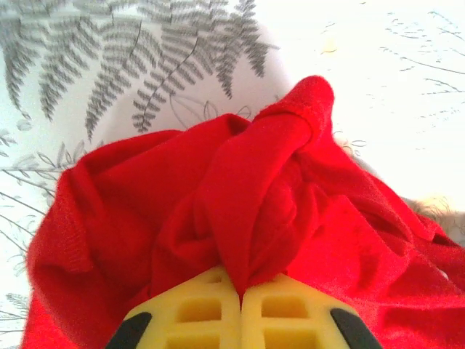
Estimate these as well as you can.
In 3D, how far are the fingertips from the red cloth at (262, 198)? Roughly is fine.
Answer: About 3 centimeters from the red cloth at (262, 198).
